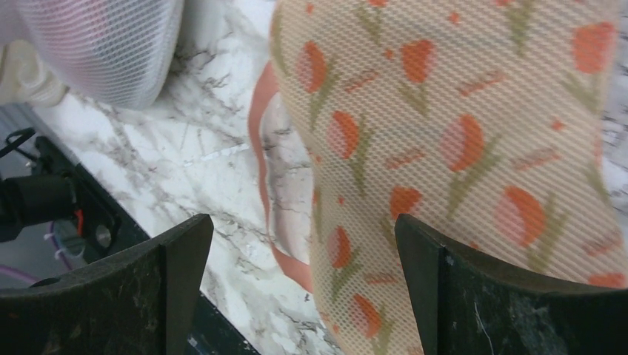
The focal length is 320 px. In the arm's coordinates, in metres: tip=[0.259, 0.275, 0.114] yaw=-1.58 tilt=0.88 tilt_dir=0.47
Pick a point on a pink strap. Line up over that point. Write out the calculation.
Pink strap: at (295, 269)
Going straight down, the gripper lands at: (351, 198)
Offset right in the picture ≈ -0.068 m
Offset up in the picture ≈ -0.076 m
Picture right, in the arm's axes = (cos(yaw), sin(yaw)) = (cos(-1.58), sin(-1.58)) = (-0.009, -1.000)
Picture up, in the arm's axes = (-sin(yaw), cos(yaw)) = (1.000, -0.009)
Move = offset right * picture right + offset up * picture up = -0.068 * (-0.009, -1.000) + (-0.076) * (1.000, -0.009) = (-0.075, 0.069) m
New position = tip + move = (0.259, 0.275) + (-0.075, 0.069) = (0.184, 0.344) m
Distance to move = sqrt((-0.075)^2 + 0.069^2) = 0.102 m
Lined up to begin with (within 0.02 m)? 0.102 >= 0.02, so no
